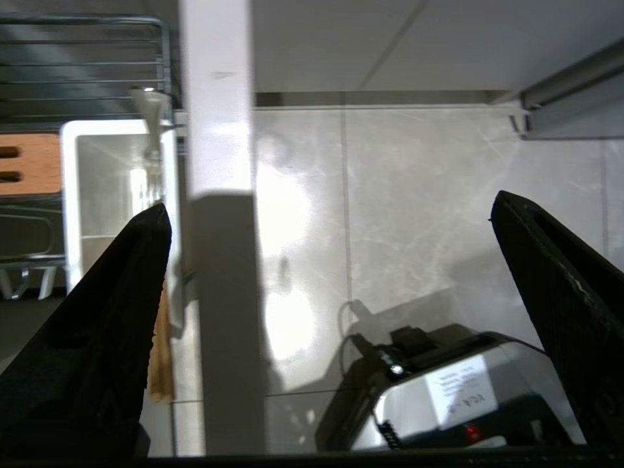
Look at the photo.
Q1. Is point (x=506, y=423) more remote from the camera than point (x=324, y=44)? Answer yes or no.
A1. yes

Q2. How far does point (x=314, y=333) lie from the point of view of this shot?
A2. 90.1 cm

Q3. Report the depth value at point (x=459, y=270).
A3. 94.2 cm

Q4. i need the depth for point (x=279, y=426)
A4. 89.6 cm

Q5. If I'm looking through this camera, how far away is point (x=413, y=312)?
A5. 93.1 cm

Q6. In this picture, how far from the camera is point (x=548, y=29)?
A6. 60.3 cm

